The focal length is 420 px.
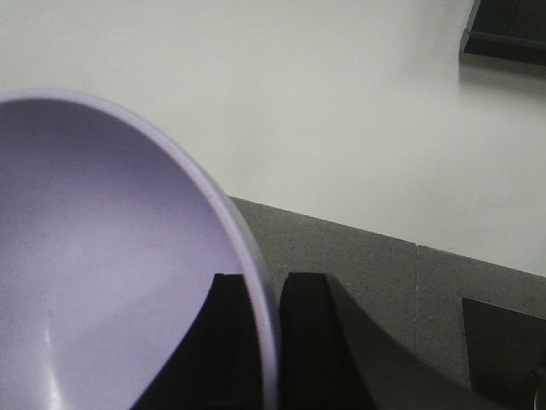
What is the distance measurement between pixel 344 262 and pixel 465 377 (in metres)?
0.21

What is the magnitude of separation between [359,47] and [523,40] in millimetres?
194

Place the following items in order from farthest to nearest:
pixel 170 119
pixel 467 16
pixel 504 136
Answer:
pixel 170 119 → pixel 504 136 → pixel 467 16

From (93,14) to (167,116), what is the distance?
0.19m

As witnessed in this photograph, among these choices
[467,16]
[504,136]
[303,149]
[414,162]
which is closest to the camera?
[467,16]

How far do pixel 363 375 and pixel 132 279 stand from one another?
0.11m

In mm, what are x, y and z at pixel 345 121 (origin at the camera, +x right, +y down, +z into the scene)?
(104, -101, 626)

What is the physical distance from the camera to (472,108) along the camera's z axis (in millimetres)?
568

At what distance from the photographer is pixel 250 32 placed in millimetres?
609

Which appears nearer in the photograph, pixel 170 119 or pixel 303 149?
pixel 303 149

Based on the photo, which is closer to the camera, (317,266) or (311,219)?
(317,266)

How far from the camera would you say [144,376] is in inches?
5.83

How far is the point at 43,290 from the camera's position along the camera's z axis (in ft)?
0.52

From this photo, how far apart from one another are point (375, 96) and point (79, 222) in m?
0.51

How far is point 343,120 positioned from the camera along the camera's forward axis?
2.054ft

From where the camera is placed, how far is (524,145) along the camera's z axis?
56.9 cm

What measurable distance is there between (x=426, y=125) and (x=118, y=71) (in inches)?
19.37

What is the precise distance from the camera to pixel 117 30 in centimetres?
66.9

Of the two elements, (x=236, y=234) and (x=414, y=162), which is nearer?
(x=236, y=234)

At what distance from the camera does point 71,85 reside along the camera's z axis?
742mm

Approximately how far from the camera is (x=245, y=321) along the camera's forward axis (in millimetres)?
89

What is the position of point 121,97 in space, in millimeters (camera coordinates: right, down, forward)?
(-260, -157, 723)

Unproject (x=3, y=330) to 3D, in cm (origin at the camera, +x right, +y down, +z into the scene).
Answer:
(-9.7, 5.1, 15.3)
